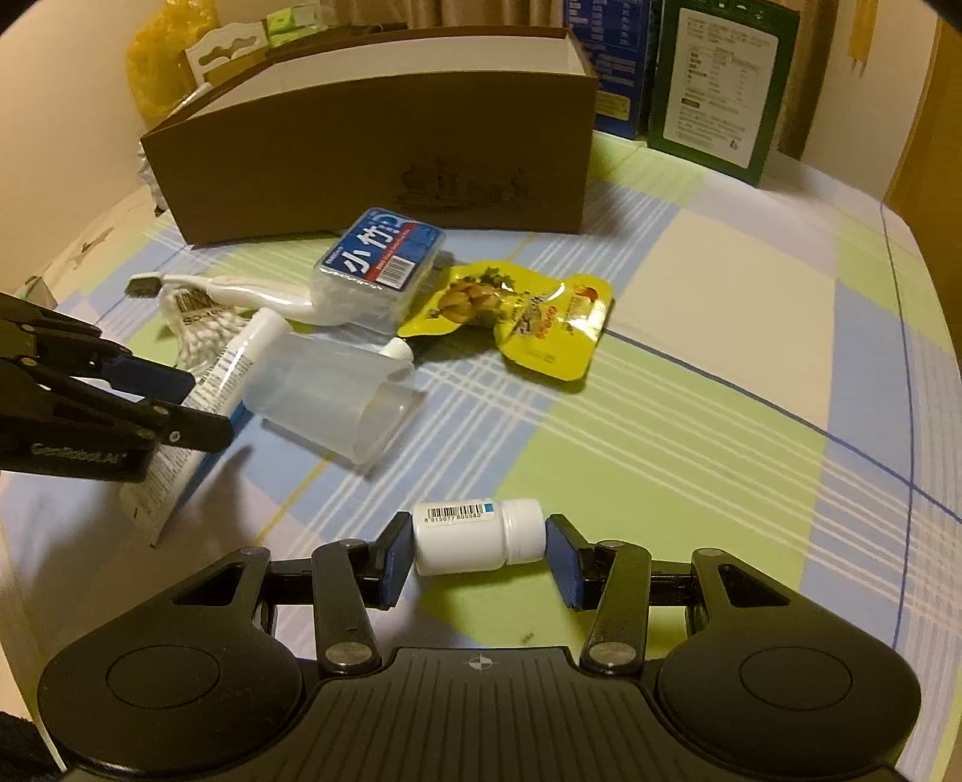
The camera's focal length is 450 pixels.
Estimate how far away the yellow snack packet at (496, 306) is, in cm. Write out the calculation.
Real size ≈ 9.4 cm
Edges: (435, 290), (600, 333)
Size in pixels = √((600 − 435)² + (333 − 290)²) = 171 px
Depth = focal length × real size ÷ size in pixels = 450 × 9.4 ÷ 171 = 24.7 cm
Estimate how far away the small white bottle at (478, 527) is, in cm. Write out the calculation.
Real size ≈ 2.2 cm
Edges: (477, 499), (482, 570)
Size in pixels = √((482 − 477)² + (570 − 499)²) = 71 px
Depth = focal length × real size ÷ size in pixels = 450 × 2.2 ÷ 71 = 13.9 cm
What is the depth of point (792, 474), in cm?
18.2
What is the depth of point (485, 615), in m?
0.157
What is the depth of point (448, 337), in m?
0.238
